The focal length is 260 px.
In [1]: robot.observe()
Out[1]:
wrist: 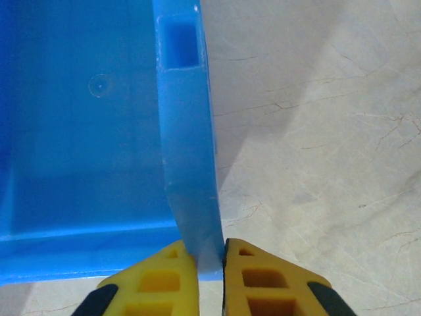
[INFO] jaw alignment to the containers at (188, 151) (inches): left 0.2, then up 2.0
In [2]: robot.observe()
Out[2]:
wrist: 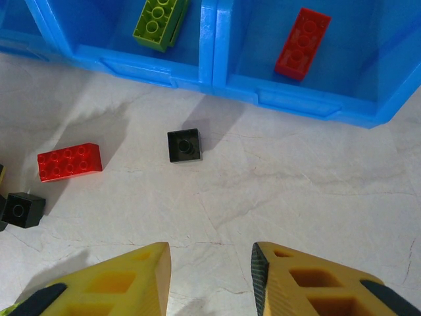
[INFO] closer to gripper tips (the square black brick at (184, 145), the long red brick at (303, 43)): square black brick
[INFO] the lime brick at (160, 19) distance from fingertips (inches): 9.9
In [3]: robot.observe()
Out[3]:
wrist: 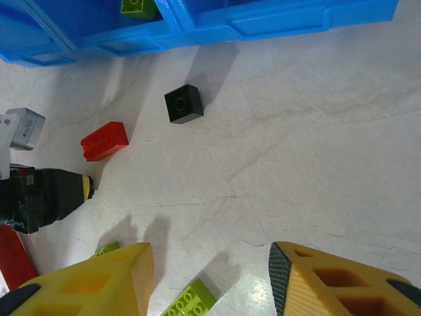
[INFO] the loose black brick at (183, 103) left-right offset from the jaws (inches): left 1.0
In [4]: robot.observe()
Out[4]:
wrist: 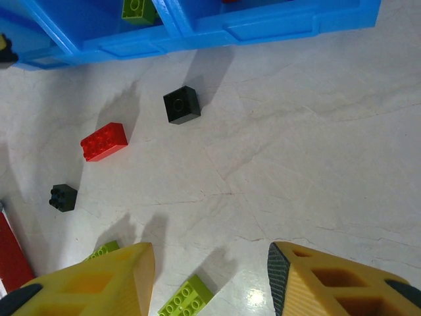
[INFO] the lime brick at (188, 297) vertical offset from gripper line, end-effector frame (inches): down 7.4
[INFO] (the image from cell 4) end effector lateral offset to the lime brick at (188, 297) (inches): left 0.9
